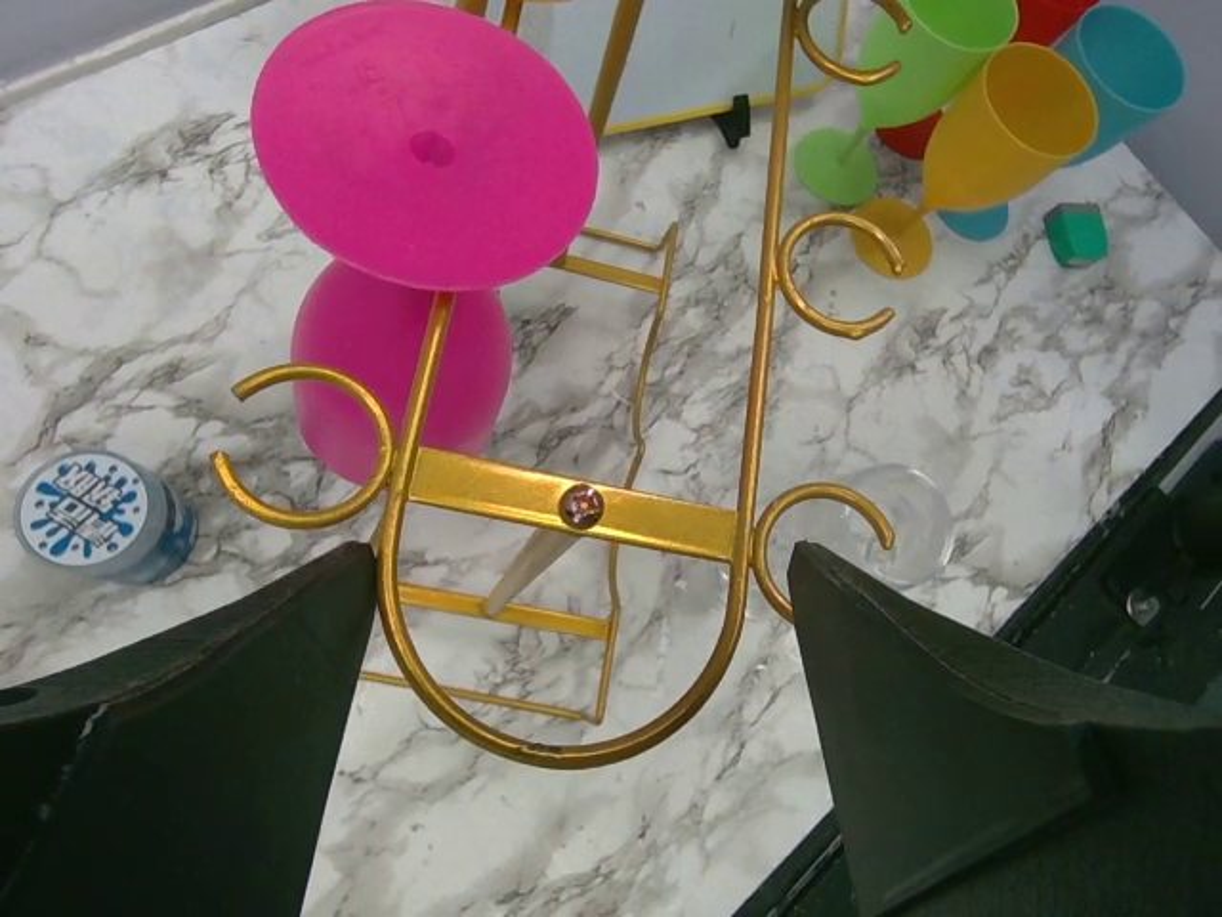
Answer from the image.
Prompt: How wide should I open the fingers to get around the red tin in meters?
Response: Not in frame.

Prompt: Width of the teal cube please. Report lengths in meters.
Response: 0.048 m.

